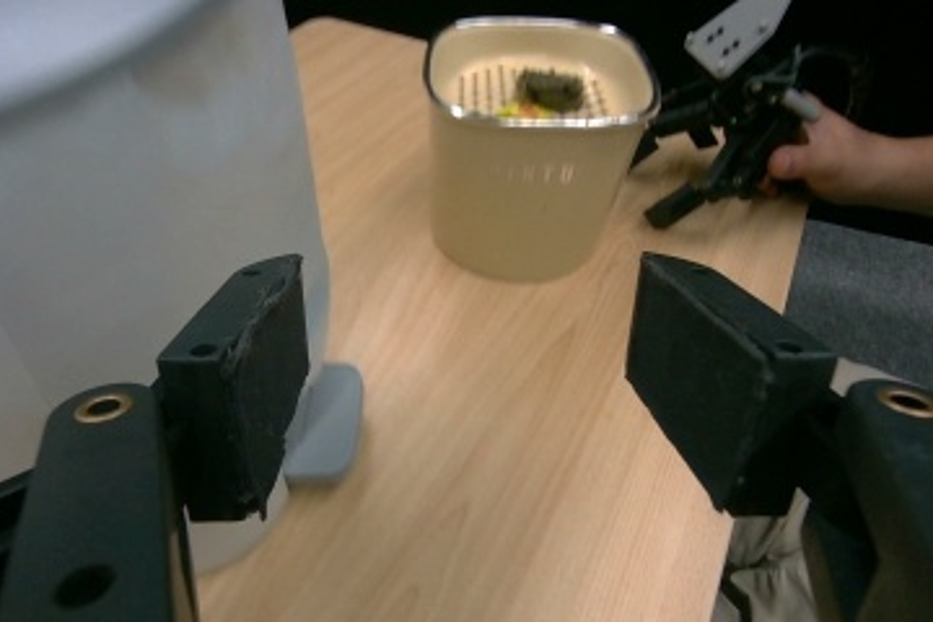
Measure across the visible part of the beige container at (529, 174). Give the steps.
Physical size: about 12.2 cm
Edges: (434, 150), (633, 150)
Apparent size = 633 - 434 = 199 px
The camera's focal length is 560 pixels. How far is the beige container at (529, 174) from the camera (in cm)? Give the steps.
Distance = focal length * physical size / apparent size = 560 * 12.2 / 199 = 34.3 cm
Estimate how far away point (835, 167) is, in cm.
41.0
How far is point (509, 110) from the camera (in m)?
0.37
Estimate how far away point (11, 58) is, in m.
0.10
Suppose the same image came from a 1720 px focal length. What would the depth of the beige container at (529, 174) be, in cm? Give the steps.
Distance = focal length * physical size / apparent size = 1720 * 12.2 / 199 = 105.4 cm
